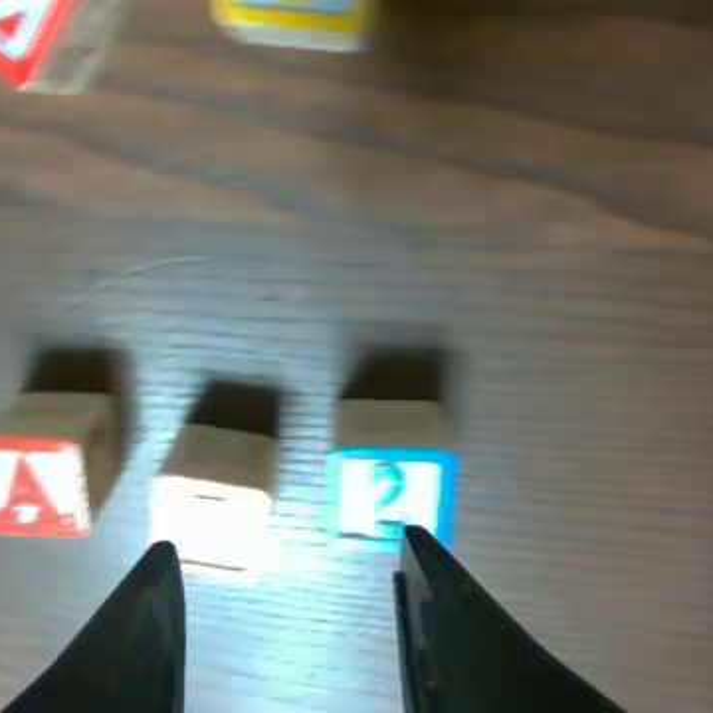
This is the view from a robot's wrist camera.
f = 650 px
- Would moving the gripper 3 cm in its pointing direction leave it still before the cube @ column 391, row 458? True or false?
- True.
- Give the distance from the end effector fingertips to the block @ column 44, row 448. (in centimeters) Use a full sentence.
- The gap between the jaw tips and the block @ column 44, row 448 is about 9.1 cm.
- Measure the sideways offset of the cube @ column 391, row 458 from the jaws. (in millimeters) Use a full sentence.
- Taken left-right from the claw, the cube @ column 391, row 458 is located 28 mm to the right.
